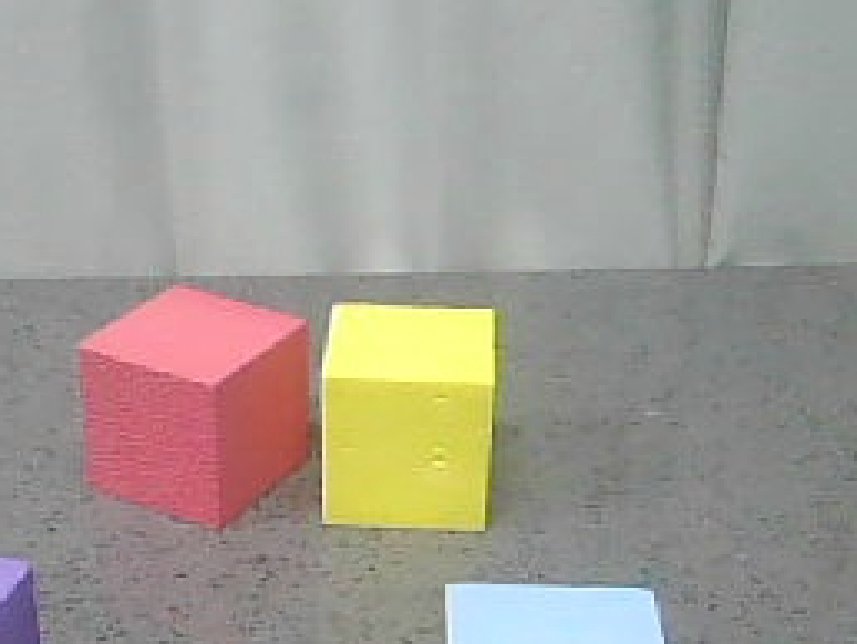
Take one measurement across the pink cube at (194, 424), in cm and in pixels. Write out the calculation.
Real span ≈ 8.9 cm
Endpoints: (194, 290), (194, 519)
Span in pixels = 519 − 290 = 229 px
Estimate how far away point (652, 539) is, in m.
0.59
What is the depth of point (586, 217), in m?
0.78
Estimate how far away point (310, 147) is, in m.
0.75
